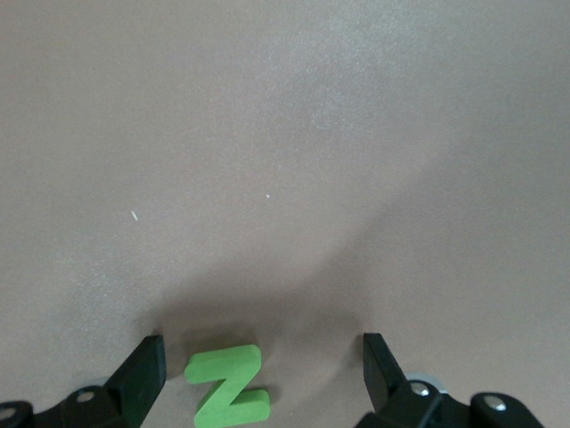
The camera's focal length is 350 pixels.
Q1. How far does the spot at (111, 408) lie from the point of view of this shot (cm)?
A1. About 9.7 cm from the camera.

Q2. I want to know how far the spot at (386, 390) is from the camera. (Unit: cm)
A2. About 11.3 cm from the camera.

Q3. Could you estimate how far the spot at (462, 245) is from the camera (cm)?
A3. The spot at (462, 245) sits about 15.0 cm away.

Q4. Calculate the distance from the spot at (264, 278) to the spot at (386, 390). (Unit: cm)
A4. Roughly 6.3 cm in a straight line.

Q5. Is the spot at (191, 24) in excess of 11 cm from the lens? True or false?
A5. true

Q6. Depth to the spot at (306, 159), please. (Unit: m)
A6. The spot at (306, 159) sits about 0.146 m away.

